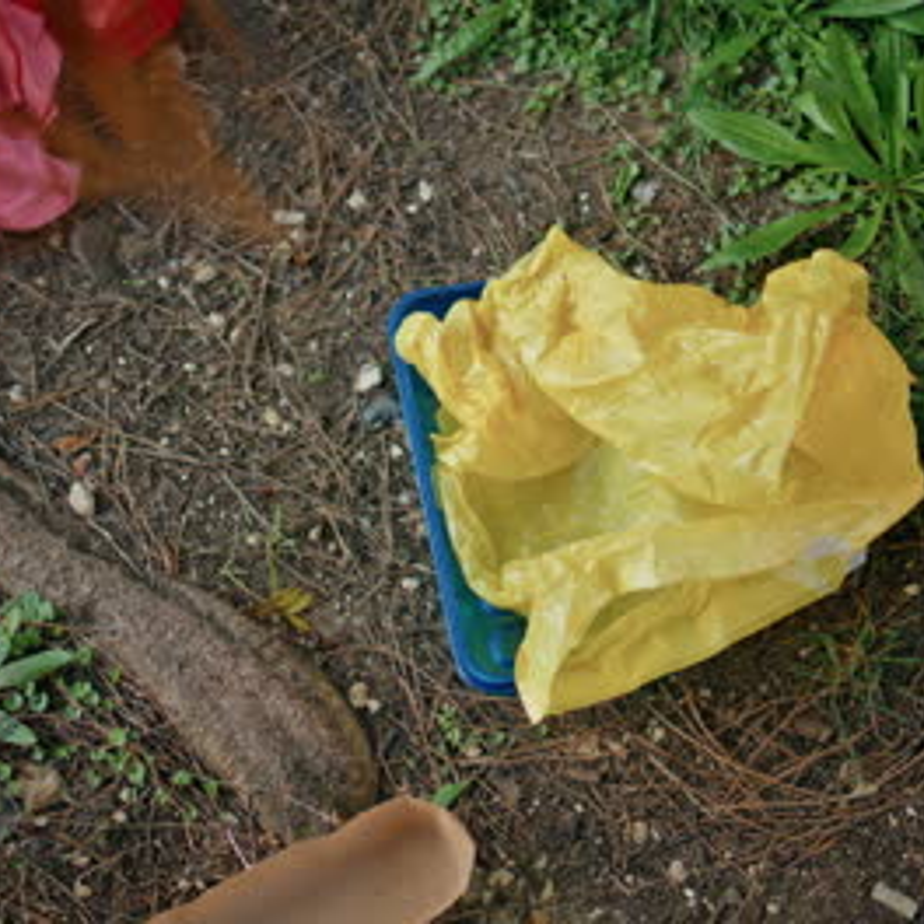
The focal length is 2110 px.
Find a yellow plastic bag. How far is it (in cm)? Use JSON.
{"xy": [659, 460], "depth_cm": 153.4}
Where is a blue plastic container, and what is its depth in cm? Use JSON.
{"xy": [456, 596], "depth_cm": 160.0}
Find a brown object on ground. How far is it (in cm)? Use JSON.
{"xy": [61, 561], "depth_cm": 162.8}
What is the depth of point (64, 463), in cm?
167.2
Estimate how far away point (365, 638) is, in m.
1.620
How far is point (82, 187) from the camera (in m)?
1.725
